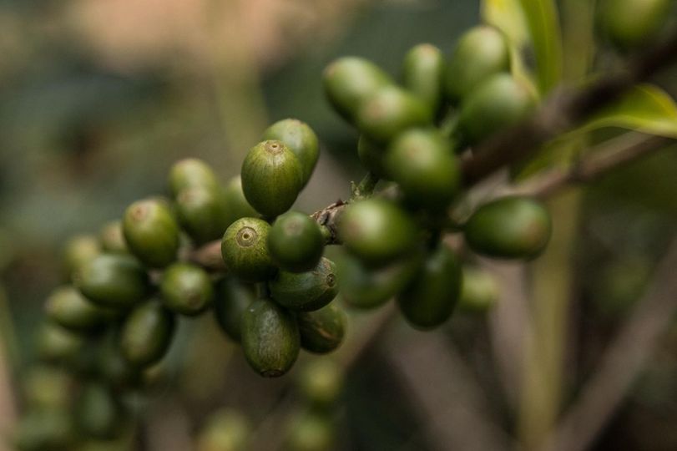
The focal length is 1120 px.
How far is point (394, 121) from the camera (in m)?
0.190
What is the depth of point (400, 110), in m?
0.190
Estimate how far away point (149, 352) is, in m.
0.234
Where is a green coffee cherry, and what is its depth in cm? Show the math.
Position in the image: (509, 228)
Edge pixels: (465, 232), (551, 225)
Apparent size = √((551 − 465)² + (232 − 225)²) = 86 px
Actual size ≈ 1.5 cm
Distance = focal length × actual size ÷ apparent size = 1120 × 1.5 ÷ 86 = 19.5 cm
